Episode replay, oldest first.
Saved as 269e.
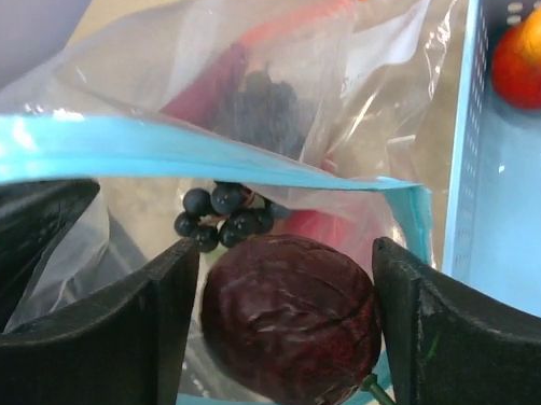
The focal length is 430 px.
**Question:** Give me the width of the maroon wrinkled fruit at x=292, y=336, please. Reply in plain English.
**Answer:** Just about 5.7 cm.

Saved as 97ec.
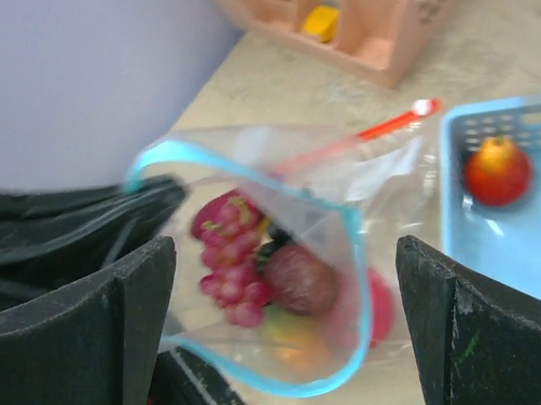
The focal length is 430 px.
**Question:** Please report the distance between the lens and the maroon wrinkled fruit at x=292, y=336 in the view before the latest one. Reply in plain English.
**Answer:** 11.5 cm, roughly.

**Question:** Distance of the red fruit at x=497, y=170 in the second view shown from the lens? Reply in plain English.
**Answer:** That's 36.4 cm.

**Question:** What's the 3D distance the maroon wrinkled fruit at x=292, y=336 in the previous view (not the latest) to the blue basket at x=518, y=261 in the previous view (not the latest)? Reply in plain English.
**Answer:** About 23.1 cm apart.

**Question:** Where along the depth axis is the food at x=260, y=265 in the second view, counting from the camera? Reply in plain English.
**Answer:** Close to 35.7 cm.

